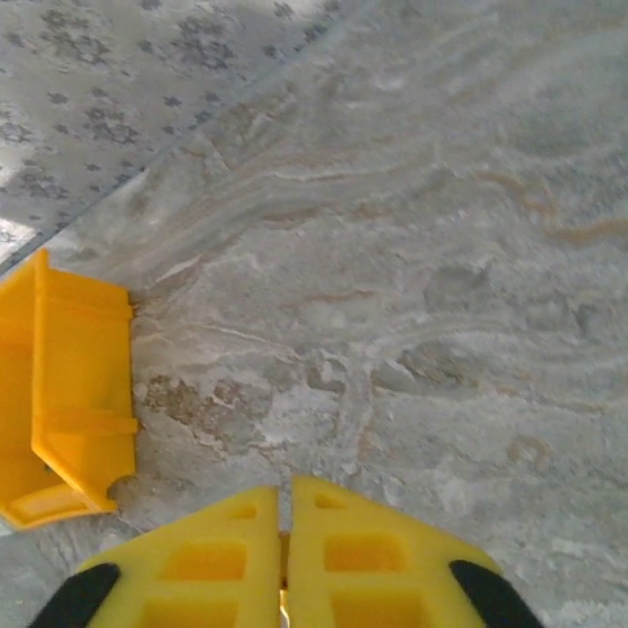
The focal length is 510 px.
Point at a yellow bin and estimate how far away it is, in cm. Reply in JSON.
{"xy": [49, 428], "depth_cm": 31.1}
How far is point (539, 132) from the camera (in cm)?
22.5
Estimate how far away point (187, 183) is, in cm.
39.4
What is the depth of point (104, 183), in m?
0.498
